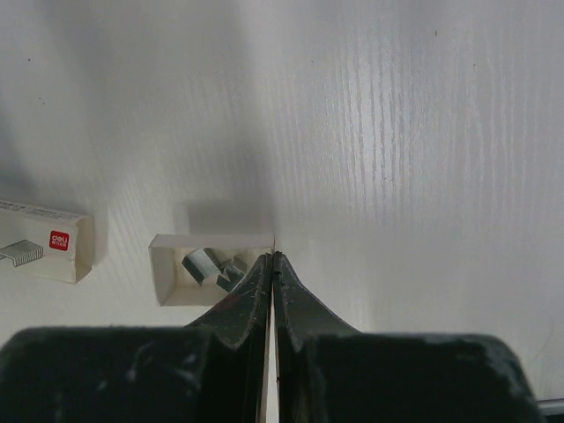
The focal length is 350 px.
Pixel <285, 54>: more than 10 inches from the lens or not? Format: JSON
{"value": false}
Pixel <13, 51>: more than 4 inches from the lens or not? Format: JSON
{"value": true}
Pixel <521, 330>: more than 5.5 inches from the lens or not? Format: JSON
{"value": true}
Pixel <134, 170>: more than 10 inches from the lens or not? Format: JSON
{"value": false}
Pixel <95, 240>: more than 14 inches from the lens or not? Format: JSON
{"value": false}
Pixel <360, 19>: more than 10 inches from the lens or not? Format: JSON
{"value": false}
